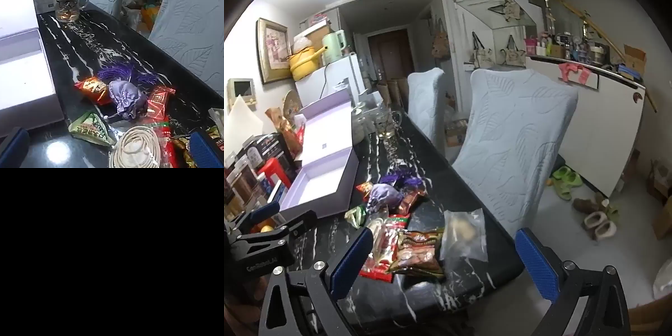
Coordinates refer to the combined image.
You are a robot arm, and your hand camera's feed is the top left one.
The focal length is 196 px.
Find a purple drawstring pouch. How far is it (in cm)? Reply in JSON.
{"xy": [128, 99], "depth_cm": 27.0}
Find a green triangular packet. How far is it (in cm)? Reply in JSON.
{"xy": [91, 128], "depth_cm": 25.8}
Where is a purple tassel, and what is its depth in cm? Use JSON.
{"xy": [118, 74], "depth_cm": 36.8}
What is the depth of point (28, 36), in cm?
41.4
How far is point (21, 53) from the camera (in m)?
0.43
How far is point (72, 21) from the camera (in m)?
0.57
